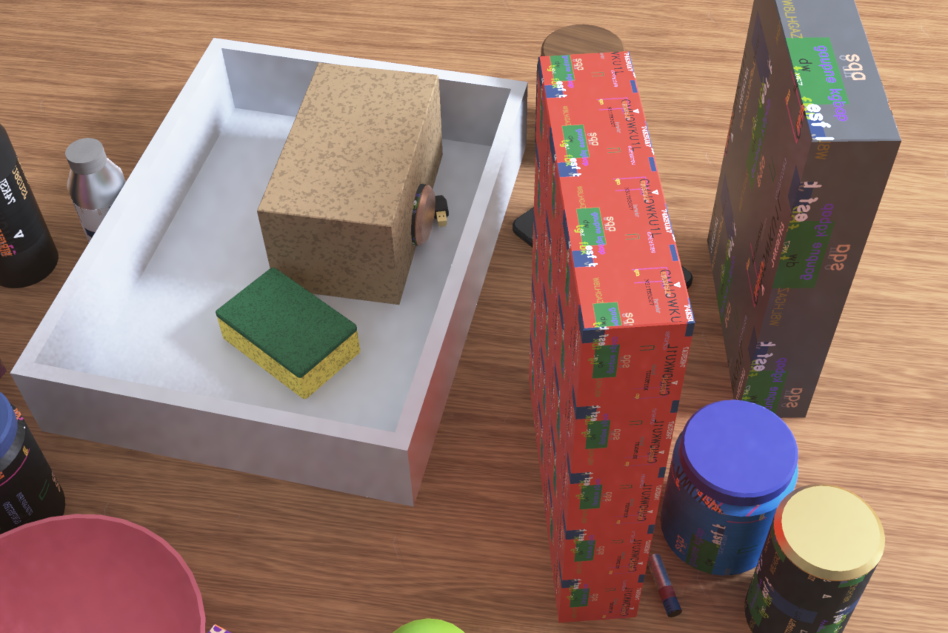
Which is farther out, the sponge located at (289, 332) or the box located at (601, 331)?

That would be the sponge.

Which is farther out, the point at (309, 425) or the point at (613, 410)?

That would be the point at (309, 425).

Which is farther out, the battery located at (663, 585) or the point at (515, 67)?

That would be the point at (515, 67).

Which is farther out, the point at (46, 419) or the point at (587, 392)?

That would be the point at (46, 419).

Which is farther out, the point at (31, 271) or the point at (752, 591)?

That would be the point at (31, 271).

